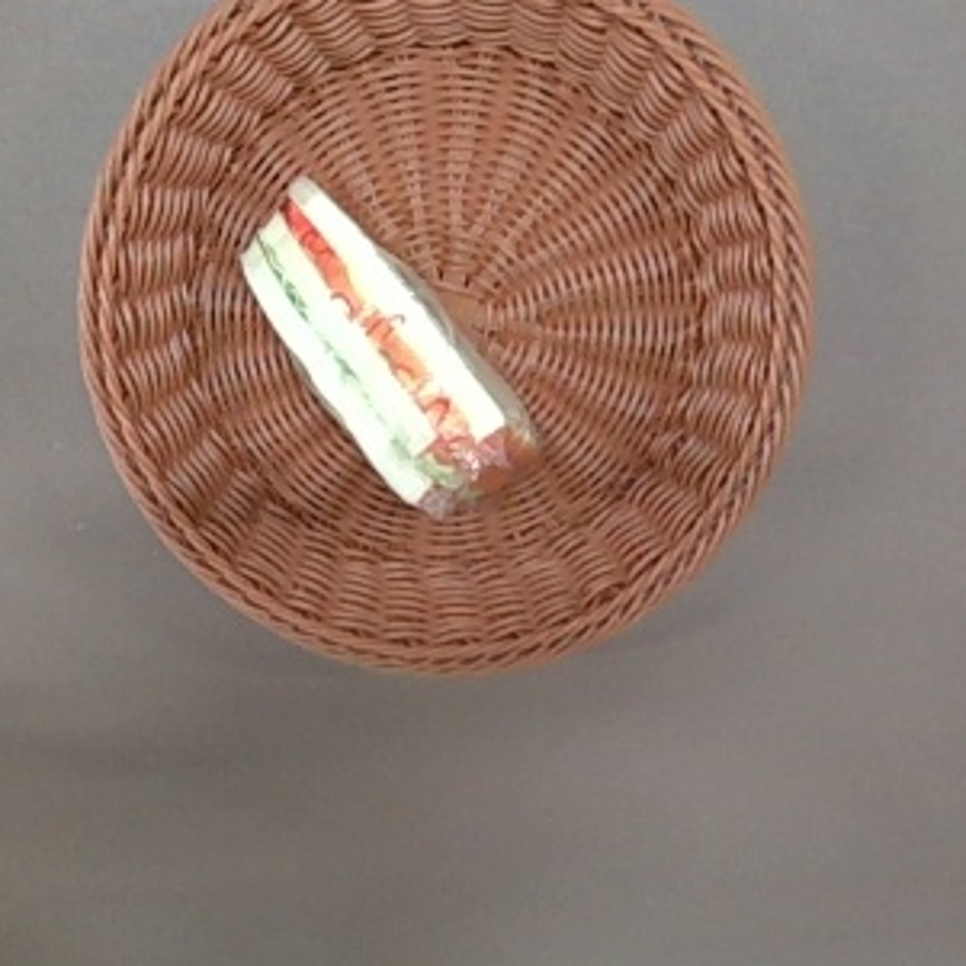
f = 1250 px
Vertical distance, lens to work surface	22.3 inches.
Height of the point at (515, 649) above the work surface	2.1 inches.
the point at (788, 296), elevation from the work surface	2.3 inches.
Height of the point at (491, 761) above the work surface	0.0 inches.
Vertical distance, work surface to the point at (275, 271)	1.9 inches.
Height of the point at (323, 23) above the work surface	1.6 inches.
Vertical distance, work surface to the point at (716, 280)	0.9 inches.
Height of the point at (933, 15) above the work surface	0.0 inches.
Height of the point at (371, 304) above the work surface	3.4 inches.
